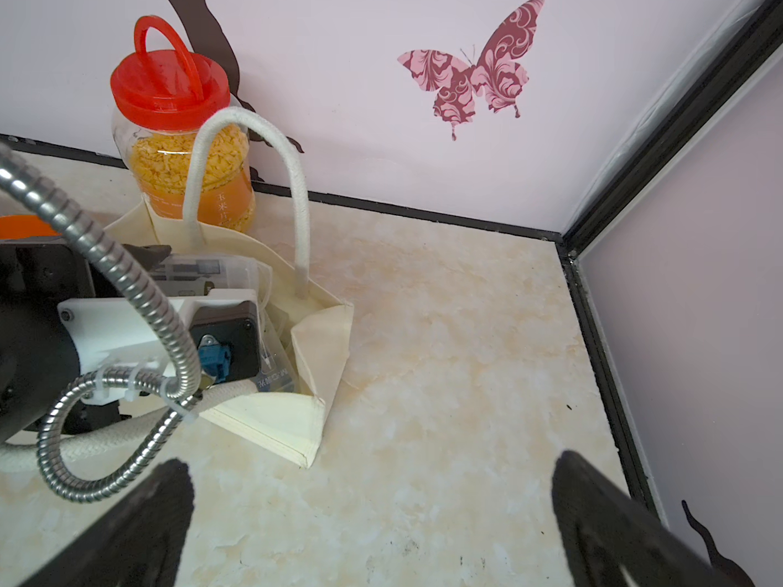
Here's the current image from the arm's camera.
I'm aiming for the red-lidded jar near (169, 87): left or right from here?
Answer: That's left.
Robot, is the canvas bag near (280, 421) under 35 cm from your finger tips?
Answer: Yes
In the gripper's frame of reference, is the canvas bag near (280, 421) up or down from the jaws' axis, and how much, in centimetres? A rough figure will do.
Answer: The gripper should go 18 cm down.
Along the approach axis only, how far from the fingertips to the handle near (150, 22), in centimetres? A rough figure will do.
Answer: About 34 cm.
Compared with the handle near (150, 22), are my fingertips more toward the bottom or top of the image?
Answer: The fingertips are closer to the bottom edge than the handle near (150, 22).
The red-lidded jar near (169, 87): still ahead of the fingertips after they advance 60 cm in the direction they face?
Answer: No
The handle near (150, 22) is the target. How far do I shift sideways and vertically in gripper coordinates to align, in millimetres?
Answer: Go 210 mm left and 124 mm up.
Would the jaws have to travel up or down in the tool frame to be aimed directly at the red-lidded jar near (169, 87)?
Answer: Move the gripper up.
